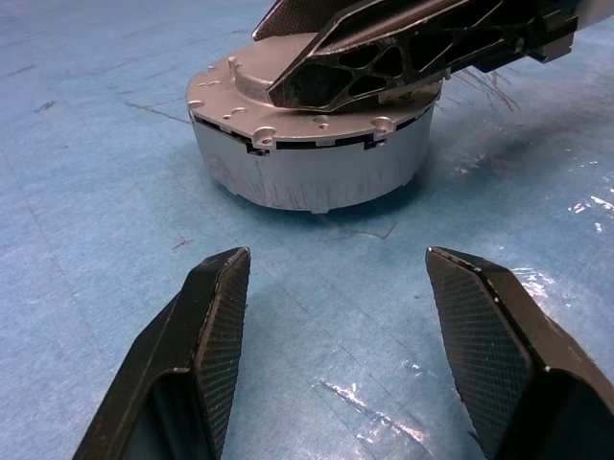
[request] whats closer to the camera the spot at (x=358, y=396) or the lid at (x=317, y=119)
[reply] the spot at (x=358, y=396)
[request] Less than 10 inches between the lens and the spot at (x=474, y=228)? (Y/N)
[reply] Y
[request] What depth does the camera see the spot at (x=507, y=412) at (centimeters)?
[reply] 6.7 centimeters
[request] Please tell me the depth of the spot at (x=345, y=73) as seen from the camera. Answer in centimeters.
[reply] 10.6 centimeters
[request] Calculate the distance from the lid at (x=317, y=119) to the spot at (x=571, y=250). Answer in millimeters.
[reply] 97 millimeters
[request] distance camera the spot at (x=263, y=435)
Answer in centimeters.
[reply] 9.0 centimeters
